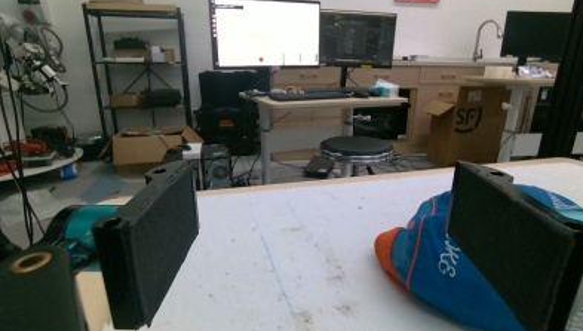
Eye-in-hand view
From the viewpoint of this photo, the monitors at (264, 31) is 1702 millimeters away.
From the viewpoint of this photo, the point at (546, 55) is 2603 millimeters away.
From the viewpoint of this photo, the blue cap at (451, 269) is 234 millimeters away.
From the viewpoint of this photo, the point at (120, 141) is 2284 millimeters away.
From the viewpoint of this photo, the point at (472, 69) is 2843 millimeters away.
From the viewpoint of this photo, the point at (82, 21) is 2658 millimeters away.
